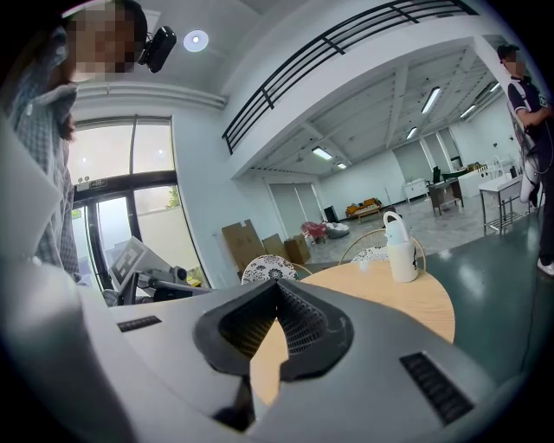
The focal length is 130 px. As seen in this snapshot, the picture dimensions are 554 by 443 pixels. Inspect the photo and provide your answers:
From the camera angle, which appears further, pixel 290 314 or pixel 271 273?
pixel 271 273

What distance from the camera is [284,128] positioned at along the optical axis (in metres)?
1.856

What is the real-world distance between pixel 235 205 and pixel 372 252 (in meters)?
2.737

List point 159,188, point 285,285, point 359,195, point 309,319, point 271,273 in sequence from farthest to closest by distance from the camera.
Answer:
point 359,195 > point 159,188 > point 271,273 > point 285,285 > point 309,319

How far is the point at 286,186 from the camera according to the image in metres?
4.536

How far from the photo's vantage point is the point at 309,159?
3951 mm

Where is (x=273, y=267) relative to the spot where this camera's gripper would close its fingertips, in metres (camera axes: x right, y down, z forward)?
(-0.015, 0.313, 0.797)

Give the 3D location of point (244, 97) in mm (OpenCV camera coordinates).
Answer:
(-765, -2823, 2400)

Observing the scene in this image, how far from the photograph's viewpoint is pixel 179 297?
98 mm

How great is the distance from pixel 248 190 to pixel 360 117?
3.151 m

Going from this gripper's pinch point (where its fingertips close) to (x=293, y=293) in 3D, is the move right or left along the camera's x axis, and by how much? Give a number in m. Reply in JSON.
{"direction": "right", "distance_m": 0.018}

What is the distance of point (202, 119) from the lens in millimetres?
2731

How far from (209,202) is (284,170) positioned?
9.287ft

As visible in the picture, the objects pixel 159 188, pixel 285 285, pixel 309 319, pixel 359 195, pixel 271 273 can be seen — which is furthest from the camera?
pixel 359 195

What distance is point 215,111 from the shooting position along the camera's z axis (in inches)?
120.12

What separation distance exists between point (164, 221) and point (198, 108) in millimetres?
3184

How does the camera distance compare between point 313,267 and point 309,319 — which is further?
point 313,267

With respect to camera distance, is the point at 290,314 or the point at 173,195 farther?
the point at 173,195

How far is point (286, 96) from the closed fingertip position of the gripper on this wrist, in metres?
2.456

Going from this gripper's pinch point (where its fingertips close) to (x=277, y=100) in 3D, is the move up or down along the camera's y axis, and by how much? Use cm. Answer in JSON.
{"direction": "up", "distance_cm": 218.1}

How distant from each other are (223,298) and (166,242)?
9.407 ft

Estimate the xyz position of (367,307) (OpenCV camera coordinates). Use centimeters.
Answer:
(5.0, 5.0, 5.6)

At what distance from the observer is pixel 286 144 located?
2.774 m

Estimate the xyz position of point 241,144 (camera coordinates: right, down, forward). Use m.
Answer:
(-0.752, -1.511, 2.492)

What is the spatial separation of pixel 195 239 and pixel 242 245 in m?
0.913

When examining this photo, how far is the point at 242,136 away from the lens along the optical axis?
2.713 metres

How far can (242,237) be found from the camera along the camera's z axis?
100.71 inches
